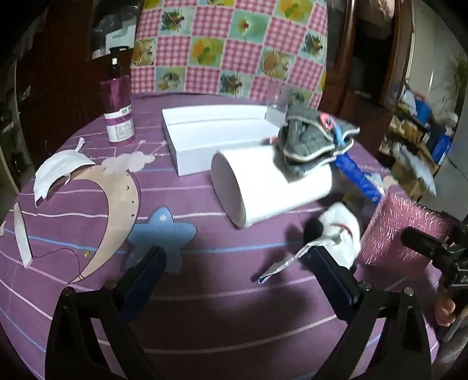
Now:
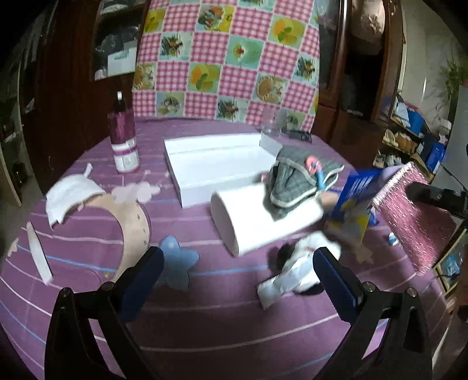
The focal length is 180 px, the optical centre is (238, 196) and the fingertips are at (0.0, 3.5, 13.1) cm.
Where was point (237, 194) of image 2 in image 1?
[243, 153]
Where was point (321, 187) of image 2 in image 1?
[340, 144]
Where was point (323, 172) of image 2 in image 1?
[340, 128]
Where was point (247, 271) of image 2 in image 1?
[255, 249]
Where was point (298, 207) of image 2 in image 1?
[316, 169]
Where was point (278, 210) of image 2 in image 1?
[293, 167]
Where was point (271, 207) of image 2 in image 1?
[285, 165]
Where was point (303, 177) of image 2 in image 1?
[319, 132]
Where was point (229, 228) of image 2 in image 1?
[234, 191]
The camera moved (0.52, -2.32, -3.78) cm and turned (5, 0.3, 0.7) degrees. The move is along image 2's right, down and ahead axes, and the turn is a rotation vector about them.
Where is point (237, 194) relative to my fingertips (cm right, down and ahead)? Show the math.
In image 1: (243, 153)
Lens distortion: small
Without the rotation = (243, 153) rotated by (-5, -0.3, -0.7) degrees = (242, 169)
Disparity in y = 169 − 194 = -25 px
Pixels from centre = 169 − 196 = -27 px
Depth = (focal length × move down − pixels from centre × move ahead) / disparity = (180 × (-2.32) − (-27) × (-3.78)) / (-25) = (-417.6 − 102.06) / (-25) = -519.66 / (-25) = 20.8 cm
Right of the camera = (x − centre x) × depth / focal length = (237 − 238) × 20.8 / 180 = -0.1 cm
Down from the camera = (y − centre y) × depth / focal length = (194 − 196) × 20.8 / 180 = -0.2 cm
From the fingertips = (right, down, depth) − fingertips = (-0.1, -0.2, 20.8) − (0.0, 3.5, 13.1) = (-0.1, -3.7, 7.7) cm
Between the fingers? no
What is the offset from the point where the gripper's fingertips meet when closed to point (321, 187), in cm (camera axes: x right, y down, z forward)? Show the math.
In image 1: (340, 144)
Lens distortion: too large to triangulate
Depth by eye ≈ 19.1 cm
Right of the camera ≈ 9.6 cm
Down from the camera ≈ -1.0 cm
From the fingertips = (right, down, depth) − fingertips = (9.6, -1.0, 19.1) − (0.0, 3.5, 13.1) = (9.6, -4.5, 6.0) cm
Between the fingers? no
